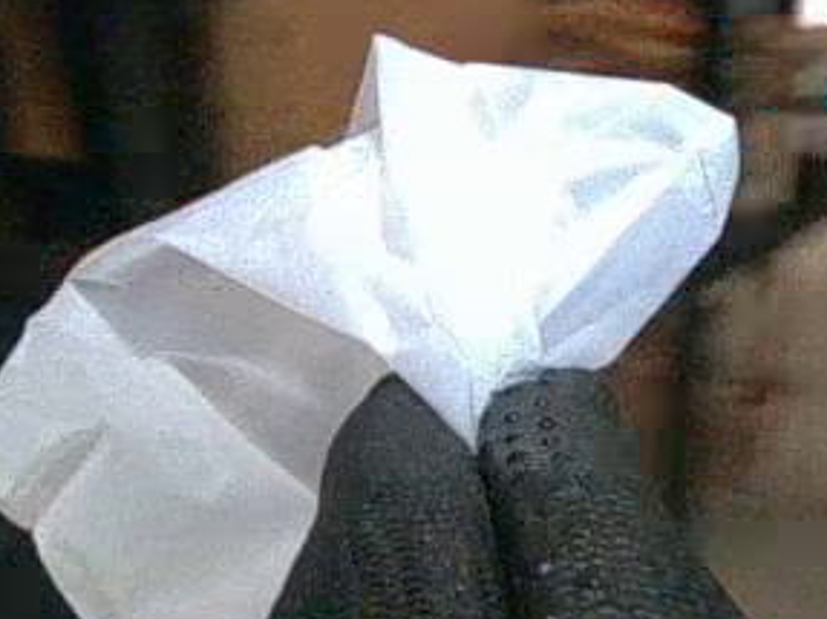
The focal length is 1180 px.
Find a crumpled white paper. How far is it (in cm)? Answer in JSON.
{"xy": [364, 309], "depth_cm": 9.9}
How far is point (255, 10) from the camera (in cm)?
83.3
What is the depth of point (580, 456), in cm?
7.7
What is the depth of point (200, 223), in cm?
12.1
